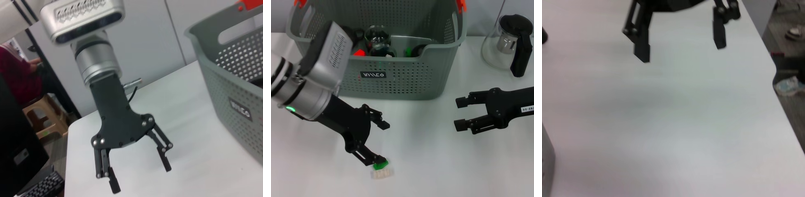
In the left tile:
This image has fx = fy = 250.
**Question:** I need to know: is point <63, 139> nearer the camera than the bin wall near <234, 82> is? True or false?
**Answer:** False

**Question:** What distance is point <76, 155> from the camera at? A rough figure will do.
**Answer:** Around 611 millimeters

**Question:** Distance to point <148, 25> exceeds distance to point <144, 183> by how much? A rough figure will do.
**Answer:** Around 295 millimeters

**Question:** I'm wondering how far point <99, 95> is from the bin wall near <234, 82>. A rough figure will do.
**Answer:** Around 178 millimeters

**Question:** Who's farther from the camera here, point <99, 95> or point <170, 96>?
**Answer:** Point <170, 96>

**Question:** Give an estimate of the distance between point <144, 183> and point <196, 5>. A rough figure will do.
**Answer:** Around 539 millimeters

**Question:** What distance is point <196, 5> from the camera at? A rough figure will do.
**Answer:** Around 734 millimeters

